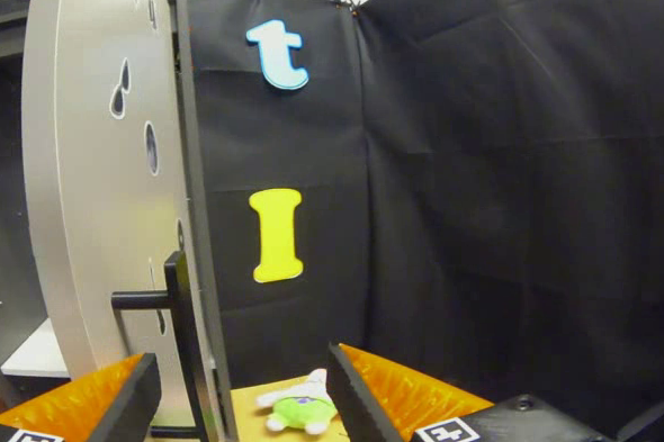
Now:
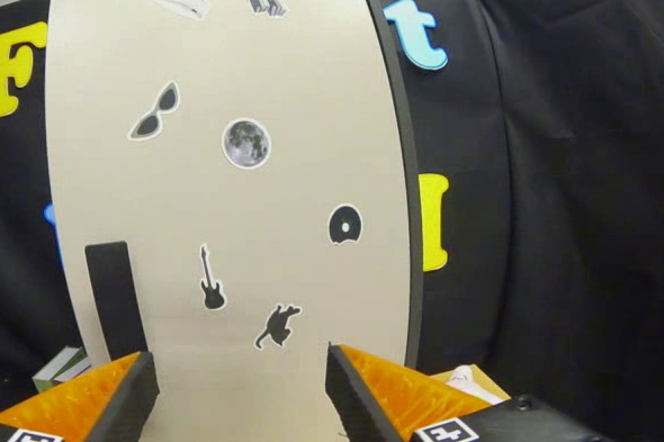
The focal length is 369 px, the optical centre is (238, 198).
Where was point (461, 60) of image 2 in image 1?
[325, 79]
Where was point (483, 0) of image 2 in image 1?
[359, 19]
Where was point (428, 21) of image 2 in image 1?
[294, 42]
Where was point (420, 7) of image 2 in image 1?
[288, 27]
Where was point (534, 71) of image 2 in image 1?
[398, 89]
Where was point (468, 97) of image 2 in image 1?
[327, 115]
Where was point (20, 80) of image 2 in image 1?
out of view
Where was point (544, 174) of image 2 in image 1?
[401, 188]
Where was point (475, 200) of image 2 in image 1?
[331, 213]
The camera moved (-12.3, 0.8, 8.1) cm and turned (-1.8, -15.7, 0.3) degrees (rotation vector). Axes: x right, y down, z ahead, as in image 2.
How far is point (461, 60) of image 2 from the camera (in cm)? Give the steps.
Same point in image 1: (325, 79)
Lens distortion: too large to triangulate
Estimated depth ≈ 91.3 cm
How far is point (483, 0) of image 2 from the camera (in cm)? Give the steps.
Same point in image 1: (359, 19)
Lens distortion: too large to triangulate
Estimated depth ≈ 89.4 cm
